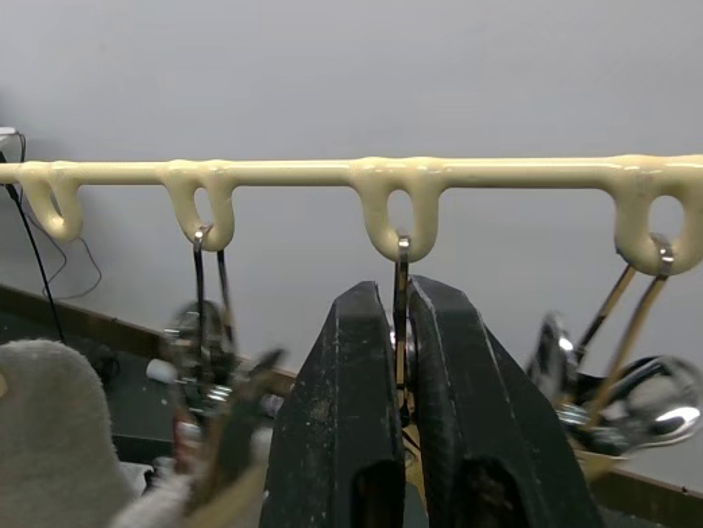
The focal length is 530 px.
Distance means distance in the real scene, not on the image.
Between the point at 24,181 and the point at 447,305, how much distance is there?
12.9 cm

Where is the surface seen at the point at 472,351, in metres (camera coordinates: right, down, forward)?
(0.017, 0.013, 0.076)

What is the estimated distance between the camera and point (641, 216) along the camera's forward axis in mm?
99

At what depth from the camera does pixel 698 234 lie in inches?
3.94

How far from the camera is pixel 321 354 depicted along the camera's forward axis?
0.261 feet

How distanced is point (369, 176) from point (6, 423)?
14.7 centimetres

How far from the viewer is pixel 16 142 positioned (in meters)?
0.958

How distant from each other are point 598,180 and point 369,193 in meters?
0.043

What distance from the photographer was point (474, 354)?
7.6 centimetres

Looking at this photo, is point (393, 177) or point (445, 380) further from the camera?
point (393, 177)

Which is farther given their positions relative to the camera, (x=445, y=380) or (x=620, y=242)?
(x=620, y=242)

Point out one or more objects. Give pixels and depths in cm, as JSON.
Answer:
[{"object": "clip", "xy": [401, 323], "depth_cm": 9.9}]

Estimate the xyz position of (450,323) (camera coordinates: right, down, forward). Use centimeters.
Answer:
(1.5, 0.9, 8.2)

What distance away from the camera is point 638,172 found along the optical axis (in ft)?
0.311

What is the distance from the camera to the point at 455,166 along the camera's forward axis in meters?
0.102

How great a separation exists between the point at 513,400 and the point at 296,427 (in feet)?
0.092

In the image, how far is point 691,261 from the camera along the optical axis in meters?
0.106
